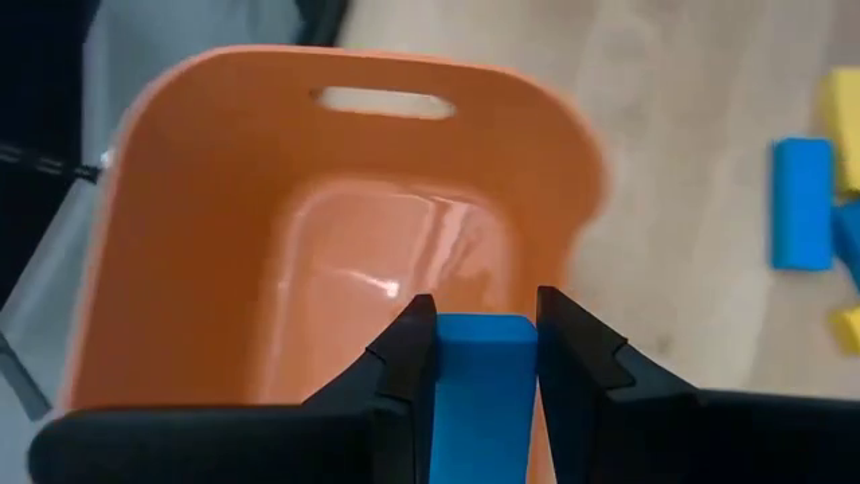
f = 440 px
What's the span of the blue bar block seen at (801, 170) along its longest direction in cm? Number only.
7.4
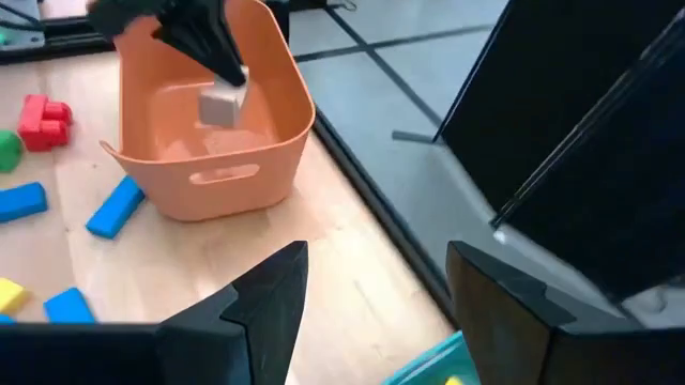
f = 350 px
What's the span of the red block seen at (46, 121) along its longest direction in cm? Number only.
6.0
